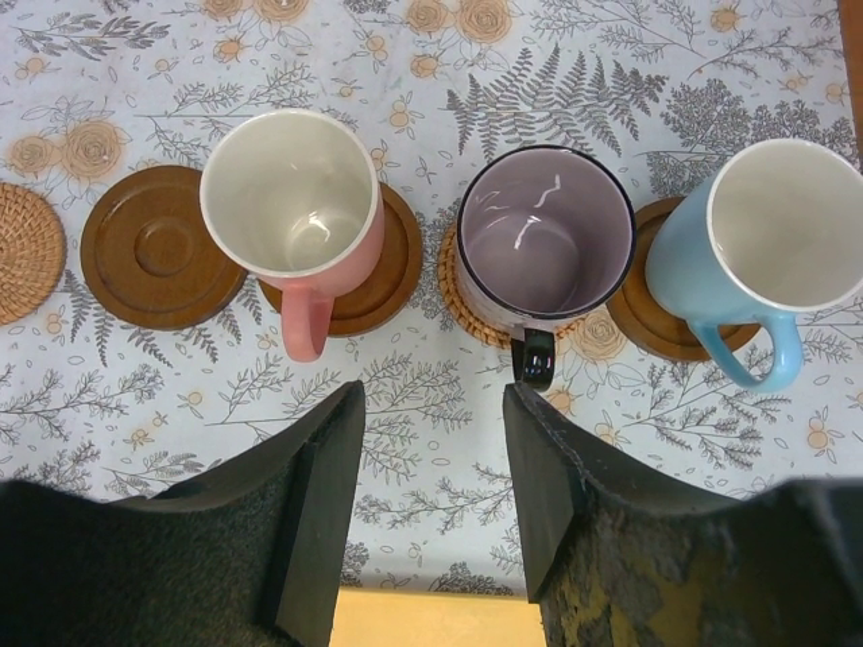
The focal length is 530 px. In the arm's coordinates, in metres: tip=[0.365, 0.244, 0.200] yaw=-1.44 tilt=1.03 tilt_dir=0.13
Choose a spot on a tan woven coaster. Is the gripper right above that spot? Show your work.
Tan woven coaster: at (27, 248)
Spot straight below the gripper: (437, 406)
Offset right in the picture ≈ -0.269 m
Offset up in the picture ≈ 0.104 m
Picture right, in the arm's axes = (cos(yaw), sin(yaw)) = (cos(-1.44), sin(-1.44)) = (0.130, -0.991)
Picture up, in the arm's axes = (-sin(yaw), cos(yaw)) = (0.991, 0.130)
Move = offset right * picture right + offset up * picture up = -0.269 * (0.130, -0.991) + 0.104 * (0.991, 0.130) = (0.068, 0.280) m
New position = tip + move = (0.365, 0.244) + (0.068, 0.280) = (0.433, 0.524) m
Length of the move = sqrt(0.068^2 + 0.280^2) = 0.288 m
Lined up (within 0.02 m)? 0.288 >= 0.02, so no
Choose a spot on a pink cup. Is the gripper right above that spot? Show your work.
Pink cup: at (290, 196)
Spot straight below the gripper: (437, 406)
Offset right in the picture ≈ -0.085 m
Offset up in the picture ≈ 0.122 m
Picture right, in the arm's axes = (cos(yaw), sin(yaw)) = (cos(-1.44), sin(-1.44)) = (0.130, -0.991)
Picture up, in the arm's axes = (-sin(yaw), cos(yaw)) = (0.991, 0.130)
Move = offset right * picture right + offset up * picture up = -0.085 * (0.130, -0.991) + 0.122 * (0.991, 0.130) = (0.110, 0.100) m
New position = tip + move = (0.365, 0.244) + (0.110, 0.100) = (0.475, 0.344) m
Length of the move = sqrt(0.110^2 + 0.100^2) = 0.149 m
Lined up (within 0.02 m)? 0.149 >= 0.02, so no
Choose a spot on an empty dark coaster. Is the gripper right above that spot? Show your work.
Empty dark coaster: at (163, 245)
Spot straight below the gripper: (437, 406)
Offset right in the picture ≈ -0.180 m
Offset up in the picture ≈ 0.105 m
Picture right, in the arm's axes = (cos(yaw), sin(yaw)) = (cos(-1.44), sin(-1.44)) = (0.130, -0.991)
Picture up, in the arm's axes = (-sin(yaw), cos(yaw)) = (0.991, 0.130)
Move = offset right * picture right + offset up * picture up = -0.180 * (0.130, -0.991) + 0.105 * (0.991, 0.130) = (0.081, 0.192) m
New position = tip + move = (0.365, 0.244) + (0.081, 0.192) = (0.446, 0.436) m
Length of the move = sqrt(0.081^2 + 0.192^2) = 0.208 m
Lined up (within 0.02 m)? 0.208 >= 0.02, so no
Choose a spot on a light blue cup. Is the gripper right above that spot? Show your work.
Light blue cup: at (782, 236)
Spot straight below the gripper: (437, 406)
Offset right in the picture ≈ 0.190 m
Offset up in the picture ≈ 0.091 m
Picture right, in the arm's axes = (cos(yaw), sin(yaw)) = (cos(-1.44), sin(-1.44)) = (0.130, -0.991)
Picture up, in the arm's axes = (-sin(yaw), cos(yaw)) = (0.991, 0.130)
Move = offset right * picture right + offset up * picture up = 0.190 * (0.130, -0.991) + 0.091 * (0.991, 0.130) = (0.115, -0.176) m
New position = tip + move = (0.365, 0.244) + (0.115, -0.176) = (0.480, 0.068) m
Length of the move = sqrt(0.115^2 + (-0.176)^2) = 0.210 m
Lined up (within 0.02 m)? 0.210 >= 0.02, so no
